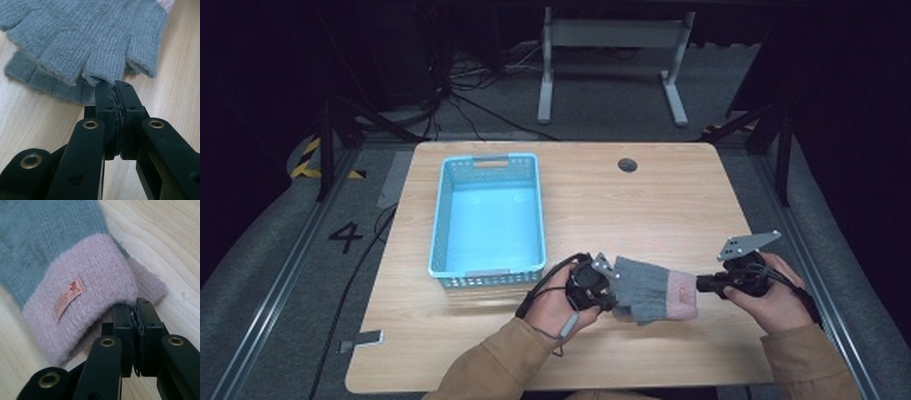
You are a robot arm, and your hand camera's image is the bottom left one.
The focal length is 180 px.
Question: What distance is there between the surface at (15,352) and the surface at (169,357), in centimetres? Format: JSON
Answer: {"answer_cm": 15.5}

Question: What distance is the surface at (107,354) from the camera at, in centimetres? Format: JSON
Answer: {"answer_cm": 6.2}

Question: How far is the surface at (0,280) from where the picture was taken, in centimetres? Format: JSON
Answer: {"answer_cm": 19.5}

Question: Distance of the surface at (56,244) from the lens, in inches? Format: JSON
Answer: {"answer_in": 6.9}

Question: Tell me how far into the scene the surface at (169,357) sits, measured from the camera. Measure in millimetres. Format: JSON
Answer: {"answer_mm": 60}

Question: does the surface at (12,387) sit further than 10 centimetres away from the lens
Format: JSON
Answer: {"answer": true}

